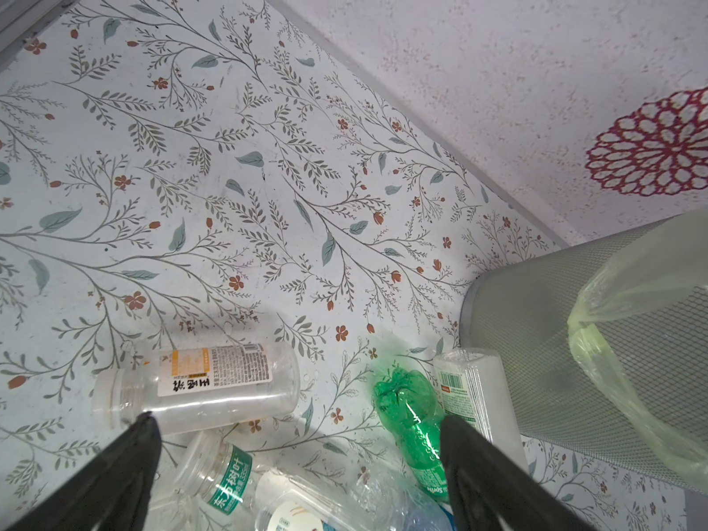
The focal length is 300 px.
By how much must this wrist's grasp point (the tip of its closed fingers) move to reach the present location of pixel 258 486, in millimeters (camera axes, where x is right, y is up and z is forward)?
(-56, -107, 124)

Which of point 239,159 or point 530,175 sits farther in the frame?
point 530,175

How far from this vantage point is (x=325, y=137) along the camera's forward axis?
14.99 inches

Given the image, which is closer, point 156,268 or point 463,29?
point 156,268

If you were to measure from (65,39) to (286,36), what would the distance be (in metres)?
0.247

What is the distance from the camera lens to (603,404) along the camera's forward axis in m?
0.298

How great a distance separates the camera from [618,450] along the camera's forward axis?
1.014ft

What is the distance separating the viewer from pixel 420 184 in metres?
0.452

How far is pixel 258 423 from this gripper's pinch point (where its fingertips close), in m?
0.211

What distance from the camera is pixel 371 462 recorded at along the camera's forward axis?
0.322 metres

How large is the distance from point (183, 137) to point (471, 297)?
406mm

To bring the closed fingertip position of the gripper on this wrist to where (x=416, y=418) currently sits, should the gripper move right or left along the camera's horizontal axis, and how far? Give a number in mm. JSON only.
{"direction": "right", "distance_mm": 73}

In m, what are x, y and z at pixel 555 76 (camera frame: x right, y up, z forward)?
(0.253, 0.228, 0.432)

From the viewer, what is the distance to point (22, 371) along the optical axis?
18.5 centimetres

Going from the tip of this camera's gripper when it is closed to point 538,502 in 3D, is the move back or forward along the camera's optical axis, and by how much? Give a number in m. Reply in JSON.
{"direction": "back", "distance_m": 0.024}

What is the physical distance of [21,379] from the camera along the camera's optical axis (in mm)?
184

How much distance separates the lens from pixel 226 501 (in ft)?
0.673

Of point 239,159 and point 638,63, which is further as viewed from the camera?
point 638,63

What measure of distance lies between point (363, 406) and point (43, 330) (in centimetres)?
30.1

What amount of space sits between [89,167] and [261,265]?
17.8 cm

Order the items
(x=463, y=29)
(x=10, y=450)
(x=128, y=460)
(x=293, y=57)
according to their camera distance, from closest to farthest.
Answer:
(x=128, y=460) < (x=10, y=450) < (x=293, y=57) < (x=463, y=29)

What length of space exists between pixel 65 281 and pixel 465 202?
50.6 centimetres

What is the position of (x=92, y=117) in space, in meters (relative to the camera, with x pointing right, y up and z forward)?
(-0.247, 0.133, 0.243)

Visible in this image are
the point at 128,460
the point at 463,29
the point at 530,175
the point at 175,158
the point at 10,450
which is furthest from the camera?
the point at 530,175

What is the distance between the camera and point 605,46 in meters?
0.396

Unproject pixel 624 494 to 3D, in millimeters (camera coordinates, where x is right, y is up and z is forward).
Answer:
(402, -325, 533)

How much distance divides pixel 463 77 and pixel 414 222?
0.694 ft
